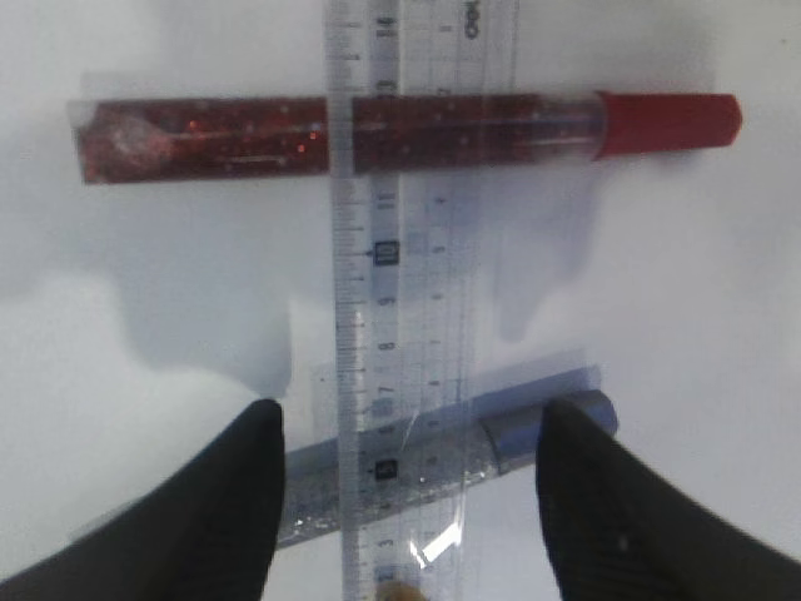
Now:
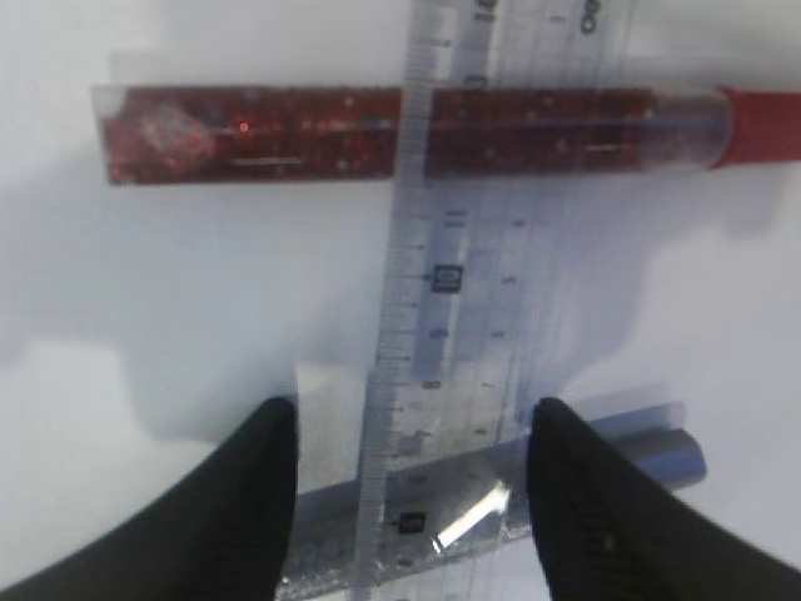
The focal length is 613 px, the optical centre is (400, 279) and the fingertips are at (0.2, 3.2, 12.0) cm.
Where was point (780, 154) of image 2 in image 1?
[650, 146]
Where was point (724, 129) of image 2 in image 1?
[601, 127]
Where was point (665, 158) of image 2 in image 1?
[553, 152]
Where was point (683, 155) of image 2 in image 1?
[568, 150]
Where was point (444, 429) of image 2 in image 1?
[403, 383]
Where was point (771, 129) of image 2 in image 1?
[640, 125]
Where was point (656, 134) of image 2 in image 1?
[543, 132]
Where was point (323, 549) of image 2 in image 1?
[313, 497]
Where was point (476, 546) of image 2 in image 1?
[445, 488]
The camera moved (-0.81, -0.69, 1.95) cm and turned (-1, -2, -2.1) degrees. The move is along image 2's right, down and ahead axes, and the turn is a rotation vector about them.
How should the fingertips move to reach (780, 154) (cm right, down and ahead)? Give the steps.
In image 1: (650, 146)
Lens distortion: small
With the camera's turn undone = (650, 146) rotated by (1, 2, 2.1) degrees = (681, 142)
Disparity in x = 681 − 780 = -99 px
Pixels from centre = 681 − 400 = 281 px
Depth = (focal length × move right − pixels from centre × move ahead) ÷ disparity = (613 × (-0.81) − 281 × 1.95) ÷ (-99) = (-496.53 − 547.95) ÷ (-99) = -1044.48 ÷ (-99) = 10.6 cm
Right of the camera = (x − centre x) × depth ÷ focal length = (780 − 400) × 10.6 ÷ 613 = 6.6 cm
Down from the camera = (y − centre y) × depth ÷ focal length = (154 − 279) × 10.6 ÷ 613 = -2.2 cm
Offset = (right, down, depth) − fingertips = (6.6, -2.2, 10.6) − (0.2, 3.2, 12.0) = (6.4, -5.4, -1.4) cm
Is that point where the fingertips would close? no
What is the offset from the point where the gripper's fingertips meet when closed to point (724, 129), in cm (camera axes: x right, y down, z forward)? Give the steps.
In image 1: (601, 127)
Lens distortion: small
With the camera's turn undone = (601, 127) rotated by (1, 2, 2.1) degrees = (632, 122)
Disparity in x = 632 − 724 = -92 px
Pixels from centre = 632 − 400 = 232 px
Depth = (focal length × move right − pixels from centre × move ahead) ÷ disparity = (613 × (-0.81) − 232 × 1.95) ÷ (-92) = (-496.53 − 452.4) ÷ (-92) = -948.93 ÷ (-92) = 10.3 cm
Right of the camera = (x − centre x) × depth ÷ focal length = (724 − 400) × 10.3 ÷ 613 = 5.4 cm
Down from the camera = (y − centre y) × depth ÷ focal length = (129 − 279) × 10.3 ÷ 613 = -2.5 cm
Offset = (right, down, depth) − fingertips = (5.4, -2.5, 10.3) − (0.2, 3.2, 12.0) = (5.2, -5.7, -1.7) cm
Is that point where the fingertips would close? no
